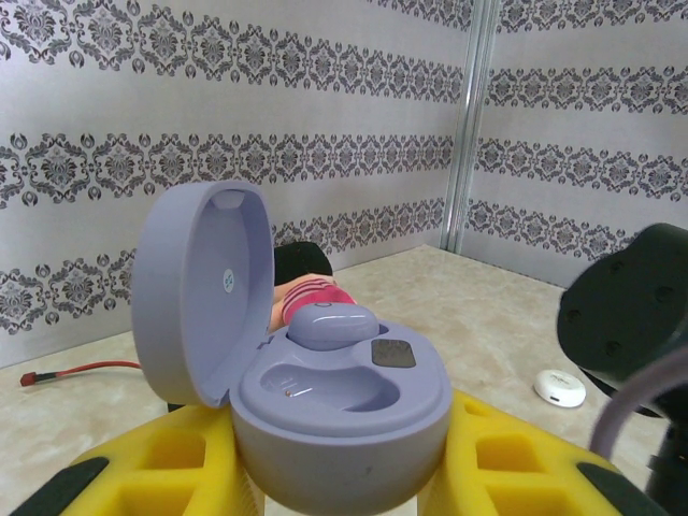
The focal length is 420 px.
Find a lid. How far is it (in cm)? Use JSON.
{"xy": [204, 268], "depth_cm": 8.3}
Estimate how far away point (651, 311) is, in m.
0.158
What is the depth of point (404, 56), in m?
0.737
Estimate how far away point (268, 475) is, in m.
0.065
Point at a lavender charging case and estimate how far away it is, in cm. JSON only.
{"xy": [338, 397], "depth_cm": 7.7}
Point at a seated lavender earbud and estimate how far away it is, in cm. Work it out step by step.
Location: (324, 327)
Edges: (288, 326), (378, 326)
Size in pixels = 378 - 288 = 90 px
Physical size ≈ 2.0 cm
Depth = focal length × physical size / size in pixels = 420 × 2.0 / 90 = 9.3 cm
